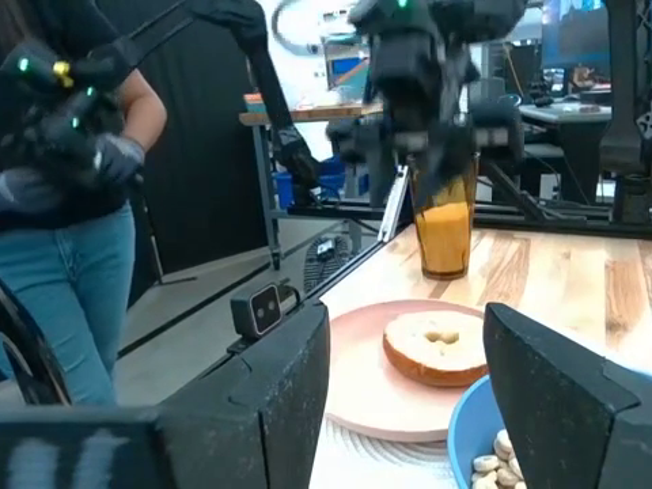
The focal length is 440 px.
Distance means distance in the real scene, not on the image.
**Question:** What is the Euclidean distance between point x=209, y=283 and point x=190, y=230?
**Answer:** 18.6 inches

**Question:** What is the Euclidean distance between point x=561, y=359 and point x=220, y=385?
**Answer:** 2.2 inches

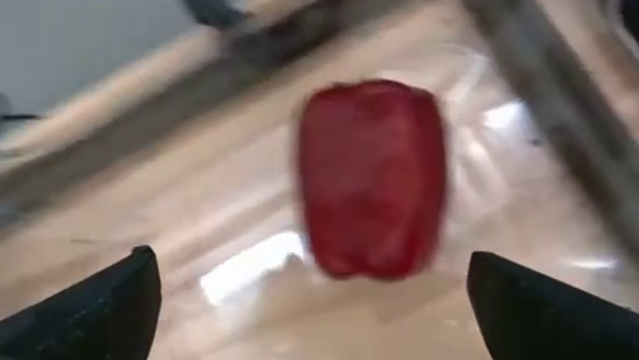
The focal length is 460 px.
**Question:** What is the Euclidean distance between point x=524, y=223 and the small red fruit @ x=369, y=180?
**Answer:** 3.7 inches

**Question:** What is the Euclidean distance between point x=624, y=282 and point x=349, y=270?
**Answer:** 5.1 inches

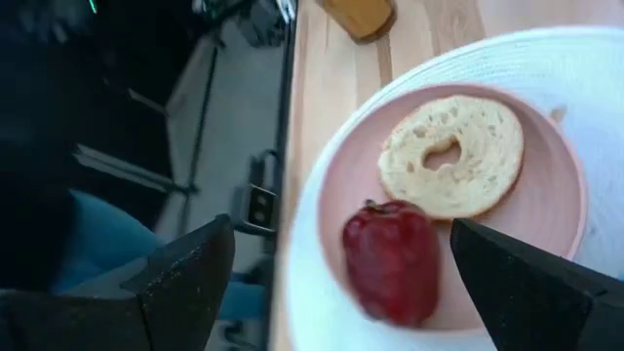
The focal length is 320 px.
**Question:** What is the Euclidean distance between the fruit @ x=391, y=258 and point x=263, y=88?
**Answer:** 87.0 inches

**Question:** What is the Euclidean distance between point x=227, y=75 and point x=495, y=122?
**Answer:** 106.1 inches

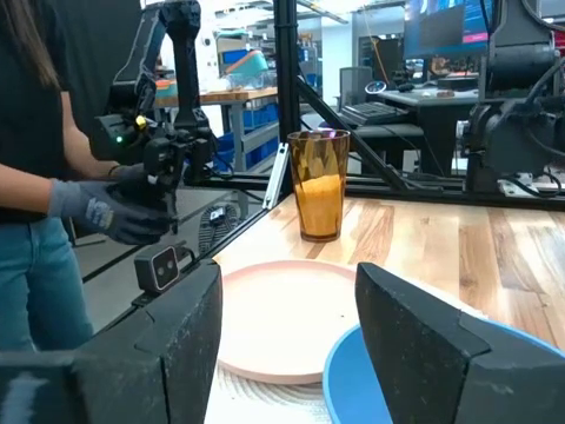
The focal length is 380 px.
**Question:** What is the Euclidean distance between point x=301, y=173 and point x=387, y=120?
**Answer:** 39.2 inches

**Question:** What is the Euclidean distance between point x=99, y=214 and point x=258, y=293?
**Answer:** 11.4 inches

